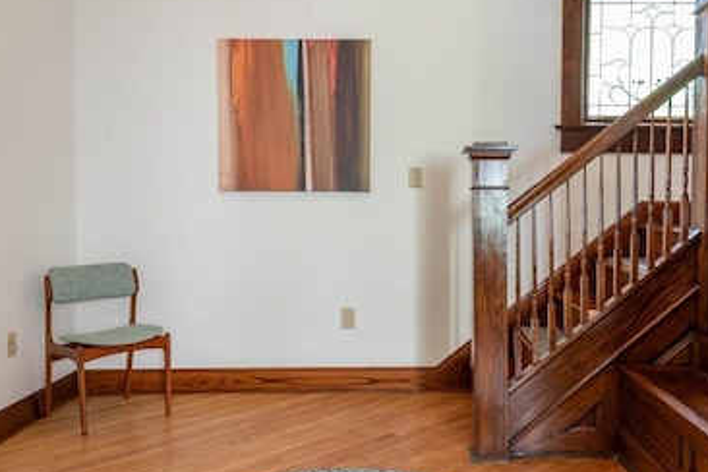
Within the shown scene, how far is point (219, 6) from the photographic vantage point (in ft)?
12.5

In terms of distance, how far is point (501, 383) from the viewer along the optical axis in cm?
279

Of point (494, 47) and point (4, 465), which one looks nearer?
point (4, 465)

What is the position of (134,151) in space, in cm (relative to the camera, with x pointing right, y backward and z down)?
(-132, -390, -52)

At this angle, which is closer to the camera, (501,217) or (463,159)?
(501,217)

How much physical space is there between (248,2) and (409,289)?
6.52 ft

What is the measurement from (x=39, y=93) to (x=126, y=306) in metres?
1.32

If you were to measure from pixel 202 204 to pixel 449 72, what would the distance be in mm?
1708

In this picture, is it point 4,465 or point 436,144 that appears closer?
point 4,465

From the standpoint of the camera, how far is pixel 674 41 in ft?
12.3

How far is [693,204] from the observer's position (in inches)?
113

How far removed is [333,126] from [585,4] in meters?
1.71

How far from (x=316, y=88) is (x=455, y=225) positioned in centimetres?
118

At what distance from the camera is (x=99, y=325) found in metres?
3.94

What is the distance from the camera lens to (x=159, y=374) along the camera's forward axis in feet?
12.8

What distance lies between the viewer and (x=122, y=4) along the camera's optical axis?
3849 millimetres

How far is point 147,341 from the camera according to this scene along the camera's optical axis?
3.36 metres

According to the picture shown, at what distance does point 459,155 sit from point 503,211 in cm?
112

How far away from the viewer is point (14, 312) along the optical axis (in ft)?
11.0

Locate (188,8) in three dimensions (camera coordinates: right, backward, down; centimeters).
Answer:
(-99, -383, -137)

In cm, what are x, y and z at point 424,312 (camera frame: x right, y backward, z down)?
(44, -386, 46)
